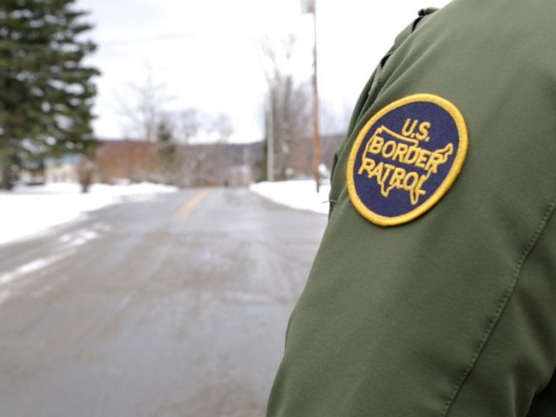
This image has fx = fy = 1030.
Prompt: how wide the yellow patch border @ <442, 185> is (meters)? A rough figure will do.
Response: That'd be about 0.09 m.

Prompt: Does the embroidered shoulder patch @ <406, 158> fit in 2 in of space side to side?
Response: nope

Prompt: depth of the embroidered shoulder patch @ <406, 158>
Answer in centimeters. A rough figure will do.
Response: Maybe 68 cm.

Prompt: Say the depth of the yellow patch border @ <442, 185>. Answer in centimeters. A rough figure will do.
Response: Maybe 66 cm.

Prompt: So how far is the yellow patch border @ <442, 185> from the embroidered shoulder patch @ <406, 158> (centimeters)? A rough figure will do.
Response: Straight line: 4 cm.

